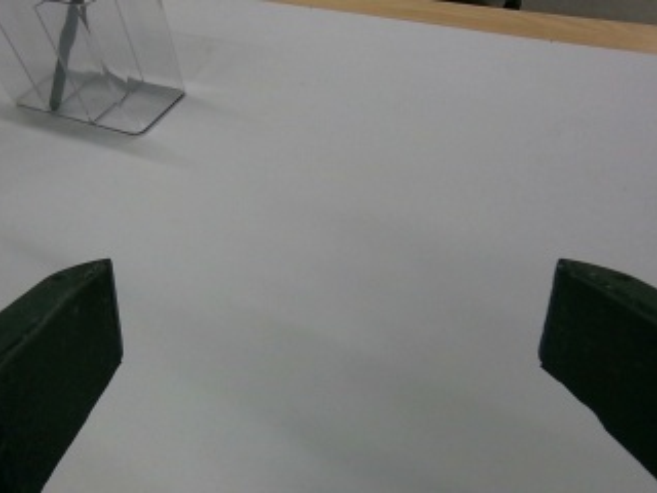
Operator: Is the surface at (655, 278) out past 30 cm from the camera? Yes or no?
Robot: no
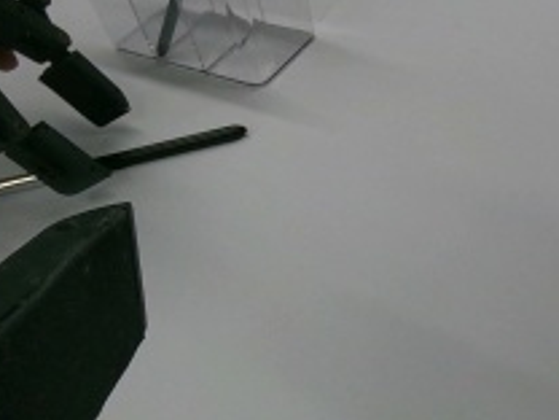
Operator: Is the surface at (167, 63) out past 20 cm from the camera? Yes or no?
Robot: yes
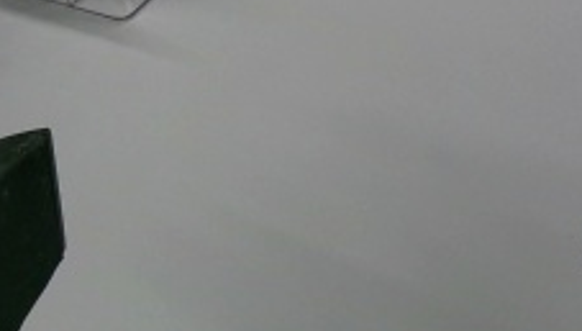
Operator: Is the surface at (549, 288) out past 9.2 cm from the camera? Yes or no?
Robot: yes
